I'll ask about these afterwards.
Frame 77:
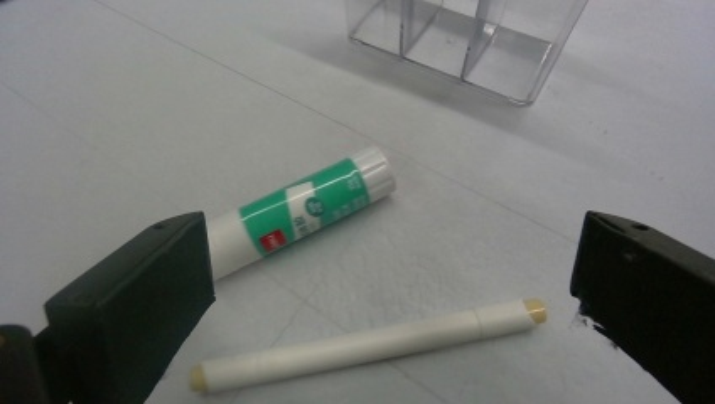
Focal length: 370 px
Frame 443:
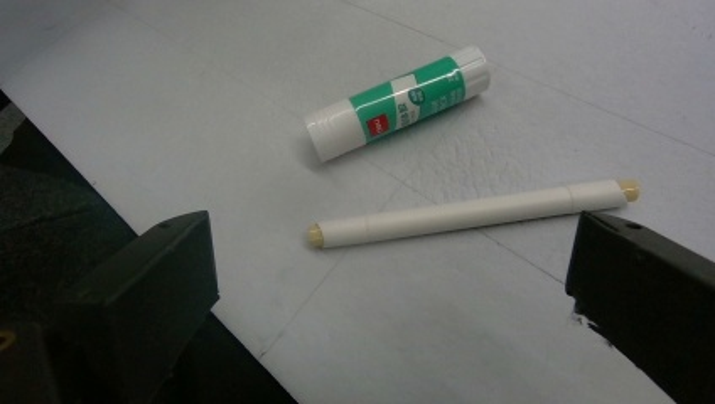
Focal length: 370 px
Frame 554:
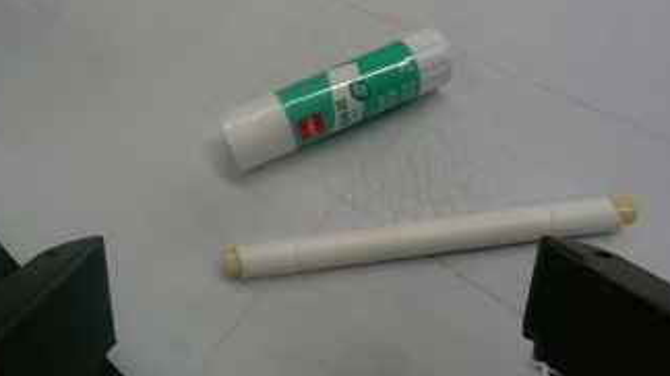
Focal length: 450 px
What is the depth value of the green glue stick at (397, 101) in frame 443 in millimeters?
183 mm
